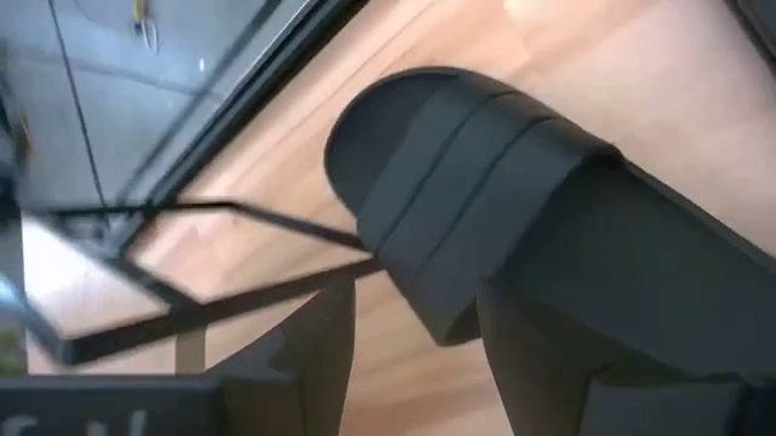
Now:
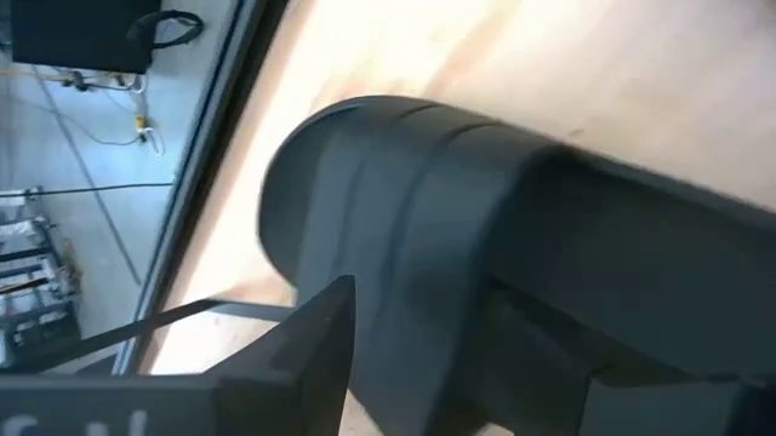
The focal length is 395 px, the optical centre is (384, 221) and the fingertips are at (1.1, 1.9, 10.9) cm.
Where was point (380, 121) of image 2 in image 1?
[475, 95]
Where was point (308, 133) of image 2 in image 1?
[406, 84]
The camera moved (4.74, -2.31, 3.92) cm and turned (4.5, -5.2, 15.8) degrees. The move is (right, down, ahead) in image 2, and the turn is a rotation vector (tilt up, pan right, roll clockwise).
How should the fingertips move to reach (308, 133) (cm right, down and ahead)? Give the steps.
In image 1: (406, 84)
Lens distortion: small
Without the rotation = (406, 84) rotated by (-4.5, 5.2, -15.8) degrees = (407, 111)
Parallax in x = 407 - 308 = 99 px
Pixels from centre = 407 - 384 = 23 px
Depth = (focal length * move right - pixels from centre * move ahead) / parallax = (395 * 4.74 - 23 * 3.92) / 99 = (1872.3 - 90.16) / 99 = 1782.14 / 99 = 18.0 cm
Right of the camera = (x - centre x) * depth / focal length = (308 - 384) * 18.0 / 395 = -3.5 cm
Down from the camera = (y - centre y) * depth / focal length = (133 - 221) * 18.0 / 395 = -4.0 cm
From the fingertips = (right, down, depth) - fingertips = (-3.5, -4.0, 18.0) - (1.1, 1.9, 10.9) = (-4.6, -5.9, 7.1) cm
Between the fingers? no
